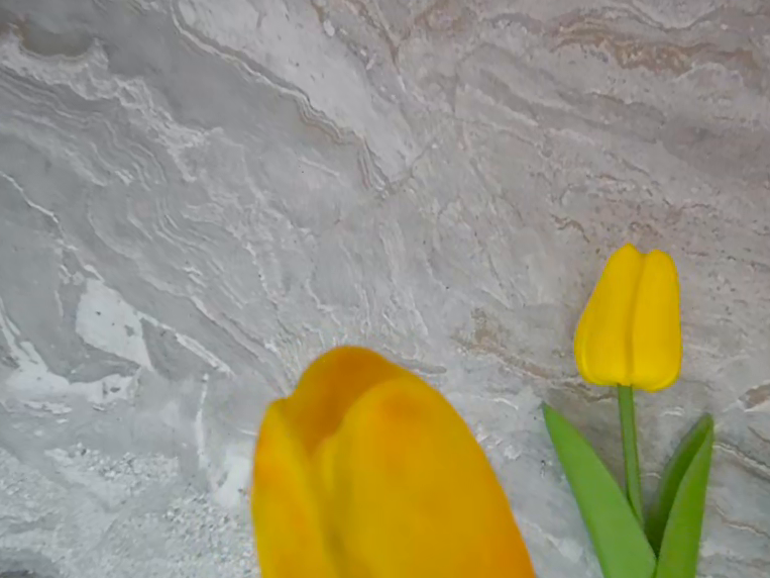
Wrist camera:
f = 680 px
> The yellow tulip @ (628, 346) width in cm? Just the number.
3.0
> Figure out the length of the yellow tulip @ (628, 346). [cm] Just the number.
4.2
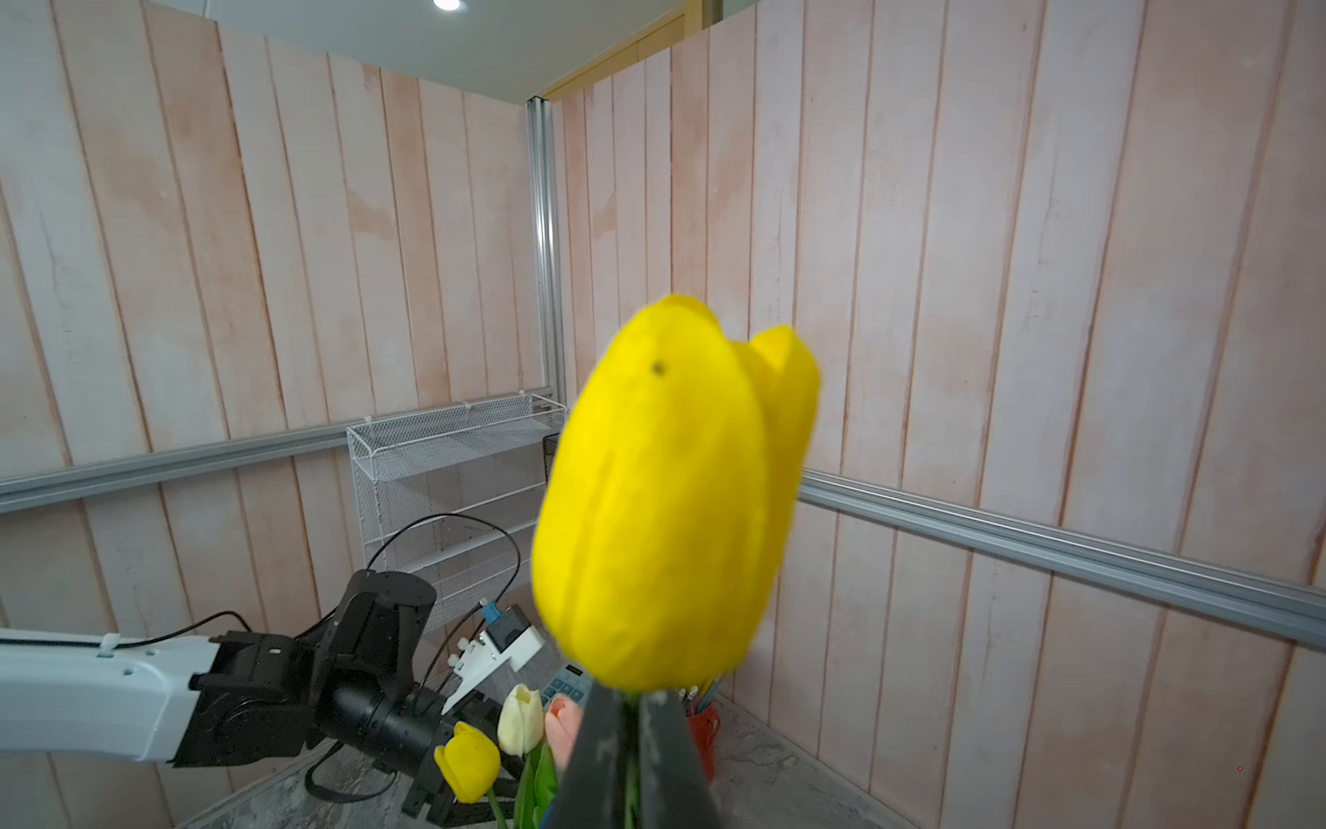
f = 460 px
> The yellow flower @ (467, 761) width in cm? Just the number.
4.4
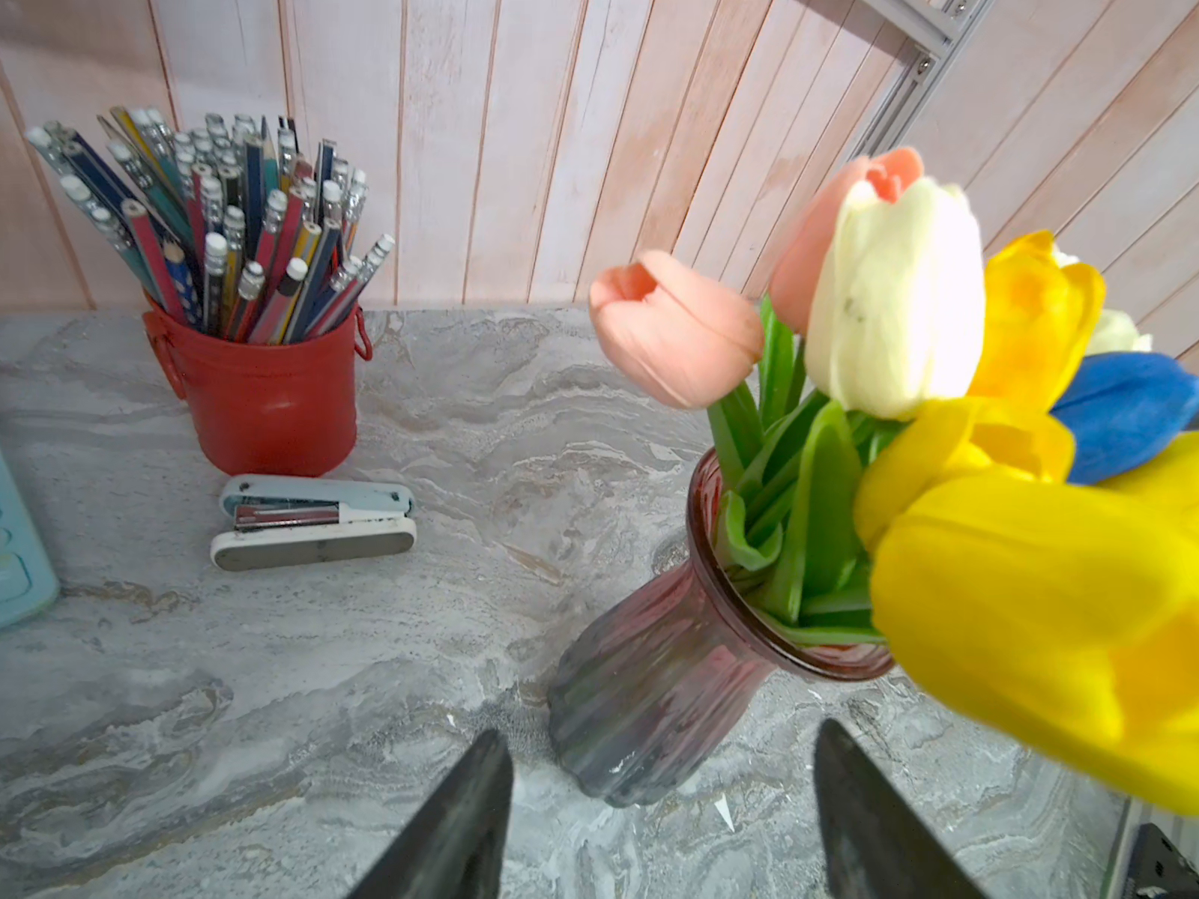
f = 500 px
> The pink tulip @ (678, 329) width in cm? Just the number.
3.0
